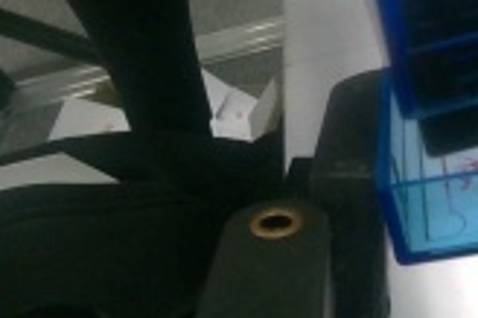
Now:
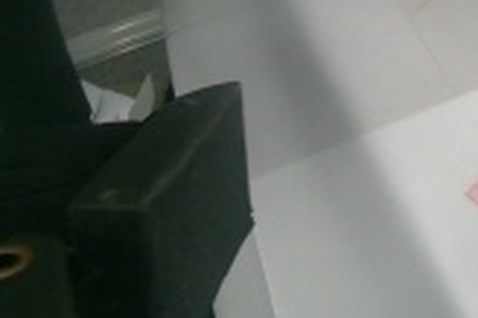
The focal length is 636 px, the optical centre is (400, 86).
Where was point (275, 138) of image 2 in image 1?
hidden
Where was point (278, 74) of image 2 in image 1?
hidden
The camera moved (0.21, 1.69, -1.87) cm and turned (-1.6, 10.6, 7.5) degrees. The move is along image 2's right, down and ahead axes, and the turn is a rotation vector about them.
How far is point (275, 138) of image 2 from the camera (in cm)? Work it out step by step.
Same point in image 1: hidden, so can't triangulate
Estimated depth ≈ 25.0 cm
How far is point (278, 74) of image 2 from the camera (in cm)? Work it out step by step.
Same point in image 1: hidden, so can't triangulate
Estimated depth ≈ 27.2 cm
